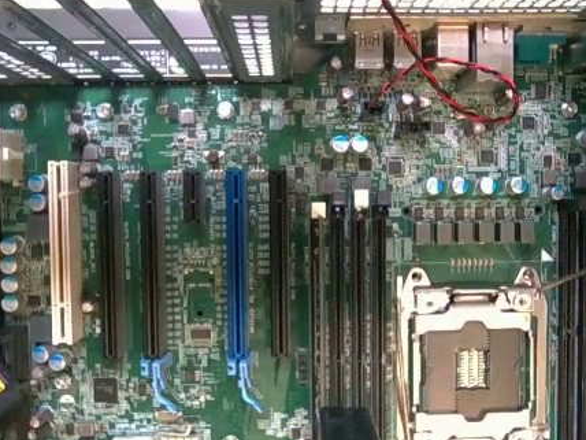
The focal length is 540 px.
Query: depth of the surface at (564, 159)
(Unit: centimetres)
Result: 26.4 centimetres
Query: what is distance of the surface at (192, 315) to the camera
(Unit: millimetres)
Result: 266 millimetres
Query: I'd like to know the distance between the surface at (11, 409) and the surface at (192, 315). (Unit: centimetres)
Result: 8.7 centimetres
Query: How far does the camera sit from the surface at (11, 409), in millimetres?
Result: 207 millimetres
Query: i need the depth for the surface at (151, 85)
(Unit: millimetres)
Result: 263 millimetres
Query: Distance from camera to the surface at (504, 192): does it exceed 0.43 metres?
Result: nope
